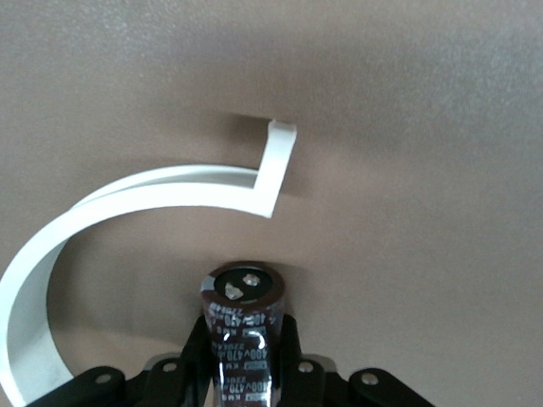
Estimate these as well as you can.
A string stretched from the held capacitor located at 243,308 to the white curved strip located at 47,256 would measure 0.07 m.
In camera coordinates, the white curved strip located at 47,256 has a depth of 0.12 m.
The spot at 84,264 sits 0.15 m from the camera.
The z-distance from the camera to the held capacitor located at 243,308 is 0.12 m.
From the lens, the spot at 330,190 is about 0.13 m away.
